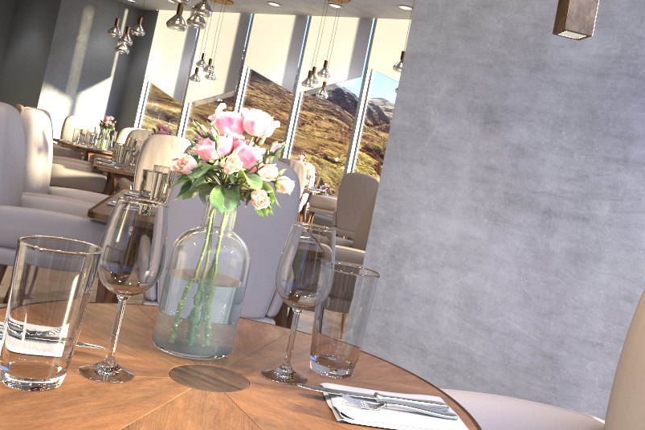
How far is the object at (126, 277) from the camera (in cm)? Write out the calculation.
Endpoints: (142, 197), (109, 381)
Actual size ~ 26.3 cm
Size in the image = sqrt((142 - 109)**2 + (381 - 197)**2) = 187 px
Focal length ~ 710 px
Distance = focal length * actual size / size in the image = 710 * 26.3 / 187 = 99.9 cm
